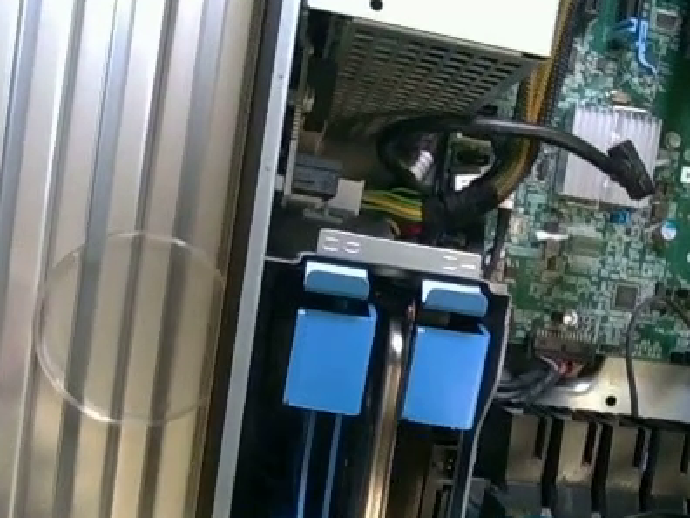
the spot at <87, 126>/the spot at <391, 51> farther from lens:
spot at <87, 126>
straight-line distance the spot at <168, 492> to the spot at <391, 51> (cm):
25
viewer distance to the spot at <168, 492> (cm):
33
